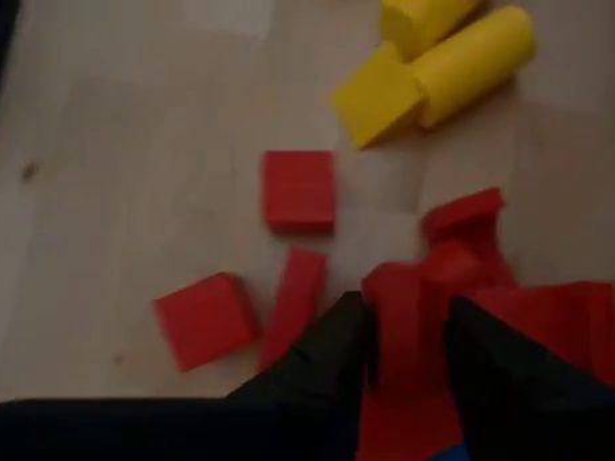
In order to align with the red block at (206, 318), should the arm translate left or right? left
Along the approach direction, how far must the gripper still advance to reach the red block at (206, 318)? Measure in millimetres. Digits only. 47
